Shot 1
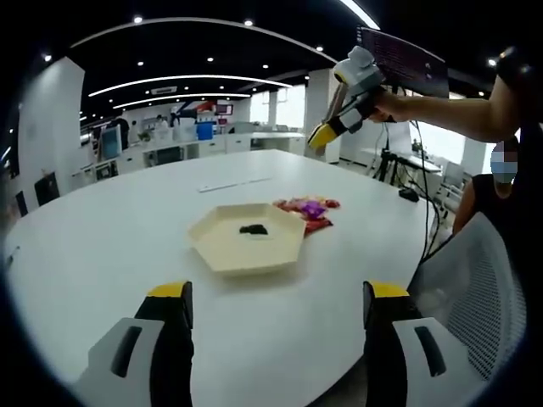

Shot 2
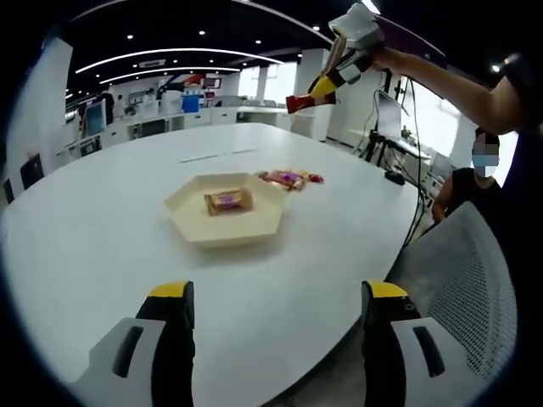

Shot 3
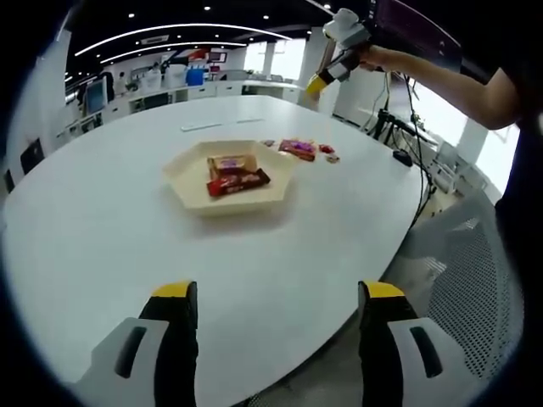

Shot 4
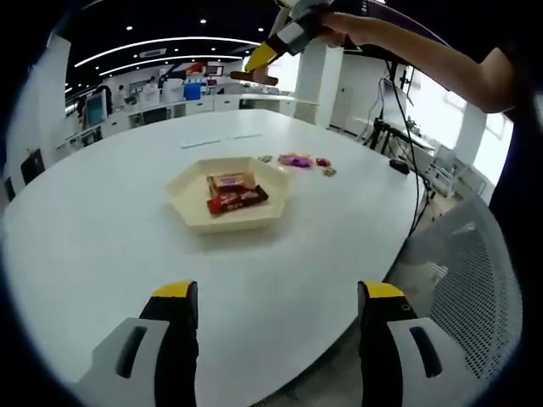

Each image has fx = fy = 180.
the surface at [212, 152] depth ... 445 mm
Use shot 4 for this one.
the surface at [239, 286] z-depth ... 174 mm
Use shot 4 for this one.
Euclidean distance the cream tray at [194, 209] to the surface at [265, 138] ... 419 mm
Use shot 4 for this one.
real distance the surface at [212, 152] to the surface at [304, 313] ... 431 mm
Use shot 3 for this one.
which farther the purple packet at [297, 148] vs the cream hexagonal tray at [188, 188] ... The purple packet
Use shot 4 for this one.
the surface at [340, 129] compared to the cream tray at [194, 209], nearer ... The cream tray at [194, 209]
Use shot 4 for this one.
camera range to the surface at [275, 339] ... 133 mm
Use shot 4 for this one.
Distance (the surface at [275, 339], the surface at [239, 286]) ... 67 mm
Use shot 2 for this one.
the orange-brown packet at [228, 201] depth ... 287 mm
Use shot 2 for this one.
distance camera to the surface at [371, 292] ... 87 mm
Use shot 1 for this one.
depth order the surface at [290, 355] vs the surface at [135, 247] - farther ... The surface at [135, 247]
